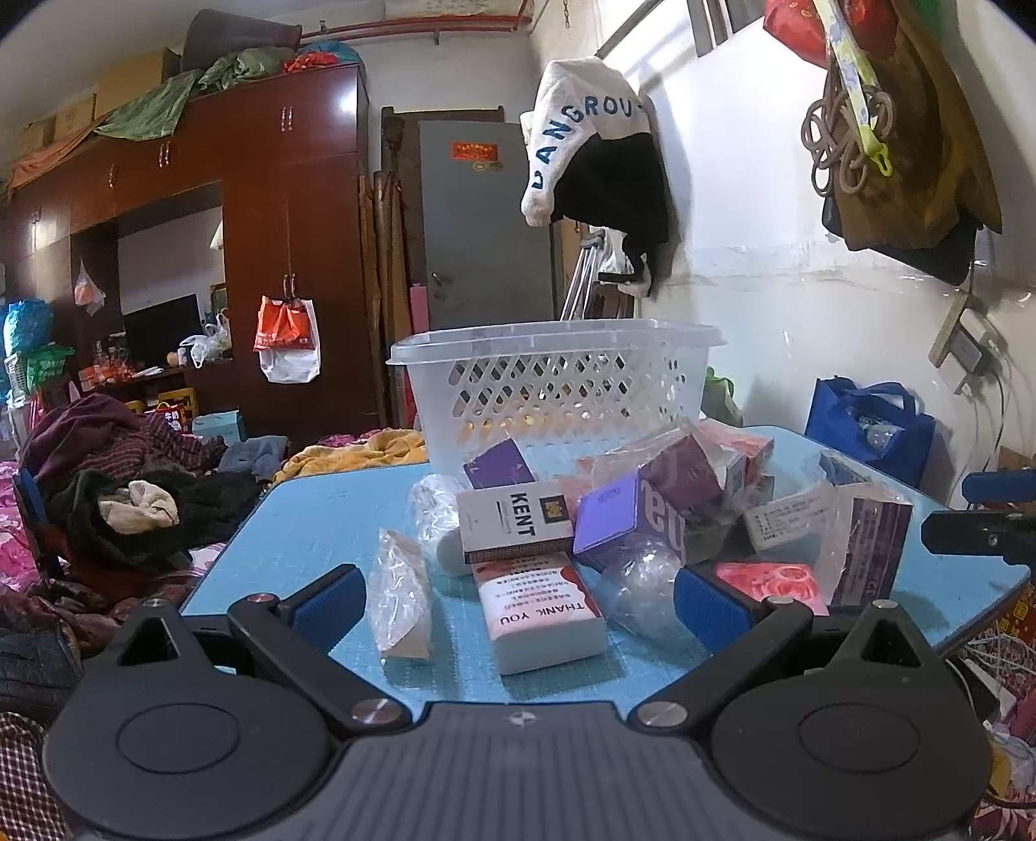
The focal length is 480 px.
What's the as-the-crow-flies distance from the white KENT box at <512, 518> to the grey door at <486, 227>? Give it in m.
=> I get 2.719 m.
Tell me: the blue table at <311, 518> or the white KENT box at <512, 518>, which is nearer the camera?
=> The white KENT box is nearer.
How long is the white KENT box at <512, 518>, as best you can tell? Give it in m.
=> It's 0.056 m long.
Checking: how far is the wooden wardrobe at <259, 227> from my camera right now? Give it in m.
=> It's roughly 2.034 m from the lens.
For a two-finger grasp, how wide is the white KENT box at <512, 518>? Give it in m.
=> It measures about 0.039 m.
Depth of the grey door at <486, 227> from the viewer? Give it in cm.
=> The camera is 257.9 cm from the grey door at <486, 227>.
